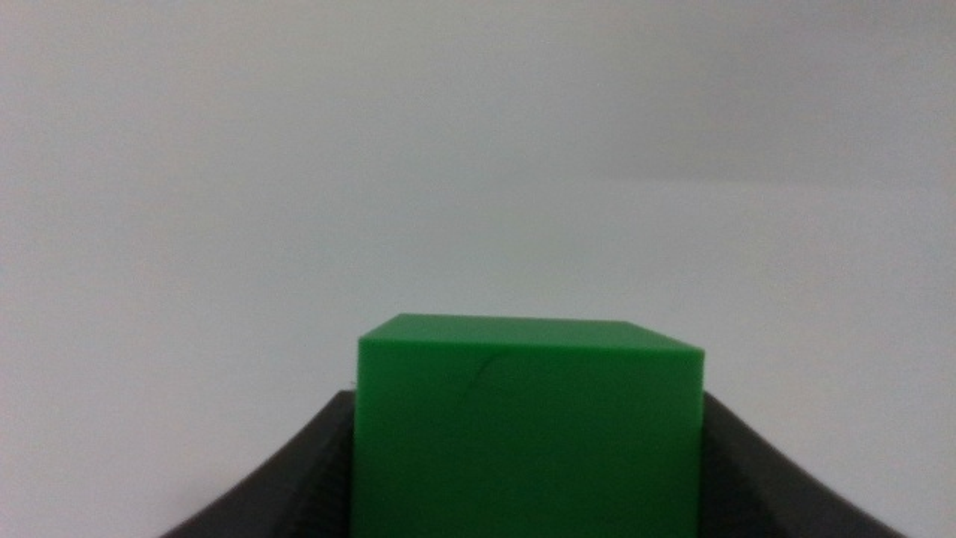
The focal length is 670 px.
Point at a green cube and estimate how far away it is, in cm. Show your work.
Pixel: (529, 417)
Edges: (356, 425), (699, 436)
Size in the image = sqrt((699 - 356)^2 + (436 - 425)^2) = 343 px
Real size: about 5.2 cm
Distance from the camera = focal length * real size / size in the image = 670 * 5.2 / 343 = 10.2 cm
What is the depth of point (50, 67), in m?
0.249
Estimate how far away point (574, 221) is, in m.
0.258
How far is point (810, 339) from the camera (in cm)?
26.0
